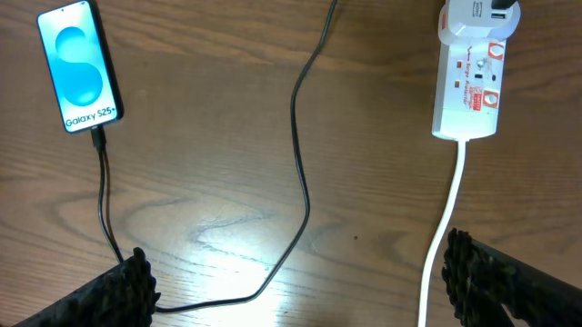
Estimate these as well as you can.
### From the TCP, which is closer: the charger at pixel (477,23) or the phone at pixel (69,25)?
charger

